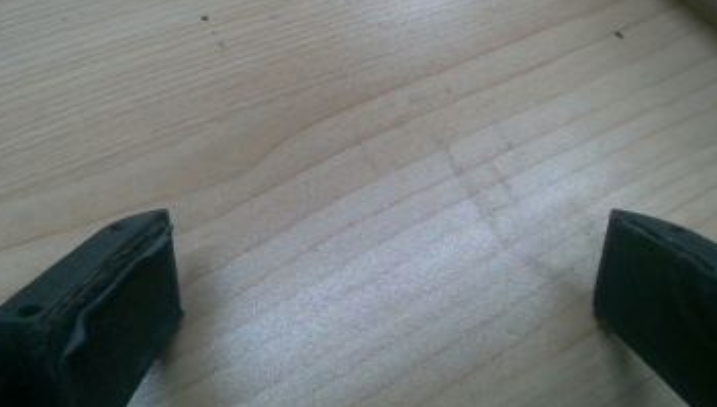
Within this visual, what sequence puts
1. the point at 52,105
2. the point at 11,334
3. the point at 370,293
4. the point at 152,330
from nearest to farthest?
the point at 11,334 → the point at 152,330 → the point at 370,293 → the point at 52,105

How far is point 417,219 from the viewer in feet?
0.354

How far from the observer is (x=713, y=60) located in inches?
5.25

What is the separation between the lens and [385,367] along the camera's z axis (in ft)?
0.305

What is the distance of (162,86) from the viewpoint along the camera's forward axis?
123 mm

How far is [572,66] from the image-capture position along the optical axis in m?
0.131

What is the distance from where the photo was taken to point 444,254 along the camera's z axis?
0.341 feet

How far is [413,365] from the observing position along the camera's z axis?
0.093 m

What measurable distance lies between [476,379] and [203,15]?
128mm

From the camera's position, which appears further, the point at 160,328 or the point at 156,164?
the point at 156,164

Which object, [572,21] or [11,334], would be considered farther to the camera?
[572,21]

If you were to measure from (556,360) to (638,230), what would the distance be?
3.3 centimetres

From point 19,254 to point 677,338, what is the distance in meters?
0.135

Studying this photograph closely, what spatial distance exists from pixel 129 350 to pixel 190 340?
26mm

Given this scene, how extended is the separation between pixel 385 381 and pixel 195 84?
94mm

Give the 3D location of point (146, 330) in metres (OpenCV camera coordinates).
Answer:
(-0.036, 0.022, 0.074)

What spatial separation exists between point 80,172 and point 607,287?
0.125 meters

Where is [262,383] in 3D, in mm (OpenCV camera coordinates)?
(-20, 37, 91)

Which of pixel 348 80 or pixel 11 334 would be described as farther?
pixel 348 80

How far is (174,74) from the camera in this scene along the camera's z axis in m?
0.126

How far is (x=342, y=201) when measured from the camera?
0.109 metres

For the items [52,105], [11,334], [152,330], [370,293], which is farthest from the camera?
[52,105]

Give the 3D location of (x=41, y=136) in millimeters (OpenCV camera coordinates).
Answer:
(-86, -18, 116)
